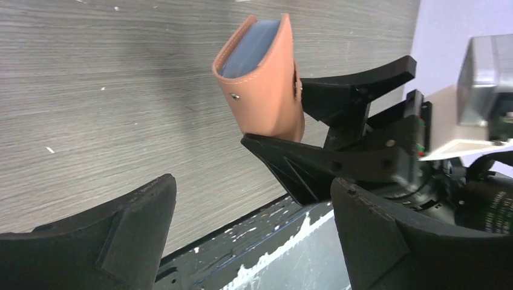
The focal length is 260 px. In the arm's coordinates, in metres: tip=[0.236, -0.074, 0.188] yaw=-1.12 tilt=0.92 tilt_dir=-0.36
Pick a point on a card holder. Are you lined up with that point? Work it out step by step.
Card holder: at (255, 72)
Where the gripper would land if it went straight down: (136, 128)
Offset right in the image ≈ 0.019 m
Offset up in the image ≈ 0.058 m
Image right, in the arm's axes = (cos(yaw), sin(yaw)) = (cos(-1.12), sin(-1.12)) = (0.436, -0.900)
Image up, in the arm's axes = (-sin(yaw), cos(yaw)) = (0.900, 0.436)
Move = offset right · image right + offset up · image up = 0.019 · (0.436, -0.900) + 0.058 · (0.900, 0.436) = (0.060, 0.008) m
New position = tip + move = (0.236, -0.074) + (0.060, 0.008) = (0.296, -0.066) m
Distance to move = √(0.060² + 0.008²) = 0.061 m
Lined up (within 0.02 m)? 0.061 ≥ 0.02, so no
